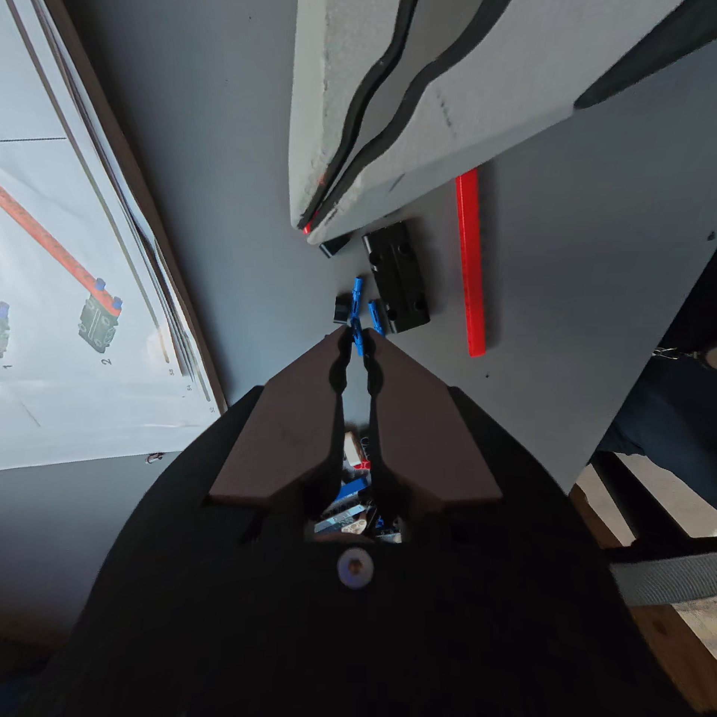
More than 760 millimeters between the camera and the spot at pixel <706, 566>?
No
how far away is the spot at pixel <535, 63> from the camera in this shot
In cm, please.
5.3 centimeters
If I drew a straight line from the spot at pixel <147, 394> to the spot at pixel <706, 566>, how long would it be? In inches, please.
22.2 inches
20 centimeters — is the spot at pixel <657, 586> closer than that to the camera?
No
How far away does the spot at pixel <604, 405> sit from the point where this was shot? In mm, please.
214 millimeters
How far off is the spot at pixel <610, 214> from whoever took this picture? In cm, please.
15.8 centimeters
